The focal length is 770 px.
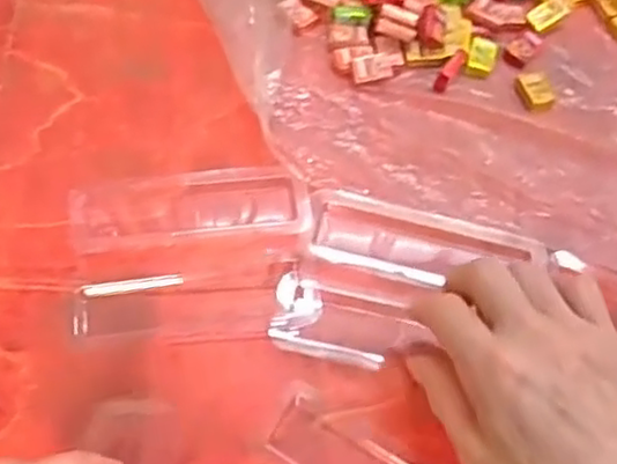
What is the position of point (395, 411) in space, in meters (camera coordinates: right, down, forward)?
(0.046, 0.094, 0.406)

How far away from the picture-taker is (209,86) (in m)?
0.489

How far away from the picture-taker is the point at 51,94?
1.583ft

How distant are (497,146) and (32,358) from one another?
30.1cm

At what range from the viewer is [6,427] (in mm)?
387

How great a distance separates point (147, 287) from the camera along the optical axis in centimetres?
42.5

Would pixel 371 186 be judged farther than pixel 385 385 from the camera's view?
Yes

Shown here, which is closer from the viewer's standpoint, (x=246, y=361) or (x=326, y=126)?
(x=246, y=361)

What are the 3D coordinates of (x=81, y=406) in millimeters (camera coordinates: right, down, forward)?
(-118, 90, 391)

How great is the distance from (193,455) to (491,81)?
0.309 meters

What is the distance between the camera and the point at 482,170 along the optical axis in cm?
47.6

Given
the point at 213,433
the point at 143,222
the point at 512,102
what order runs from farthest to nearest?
the point at 512,102 > the point at 143,222 > the point at 213,433

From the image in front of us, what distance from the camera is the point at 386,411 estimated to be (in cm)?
40.5

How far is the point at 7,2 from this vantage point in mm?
512

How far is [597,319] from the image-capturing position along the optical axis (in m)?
0.347

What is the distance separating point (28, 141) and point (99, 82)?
0.060 m

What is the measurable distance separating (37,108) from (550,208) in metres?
0.323

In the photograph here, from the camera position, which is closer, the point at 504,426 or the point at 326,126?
the point at 504,426

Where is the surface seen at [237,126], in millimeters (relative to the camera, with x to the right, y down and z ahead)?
(-44, -66, 477)

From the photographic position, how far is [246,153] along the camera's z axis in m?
0.470

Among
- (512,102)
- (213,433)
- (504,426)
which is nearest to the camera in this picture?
(504,426)

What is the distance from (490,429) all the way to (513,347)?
36 mm

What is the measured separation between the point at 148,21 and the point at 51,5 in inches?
2.74
